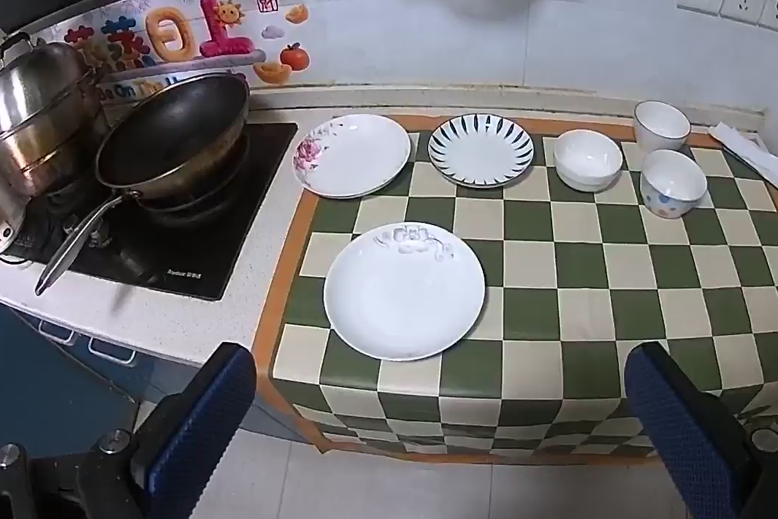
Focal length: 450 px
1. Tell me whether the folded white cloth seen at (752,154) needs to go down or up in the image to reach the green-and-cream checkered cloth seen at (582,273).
down
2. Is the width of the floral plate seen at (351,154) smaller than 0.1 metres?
no
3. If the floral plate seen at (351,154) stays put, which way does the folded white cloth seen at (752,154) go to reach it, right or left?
left
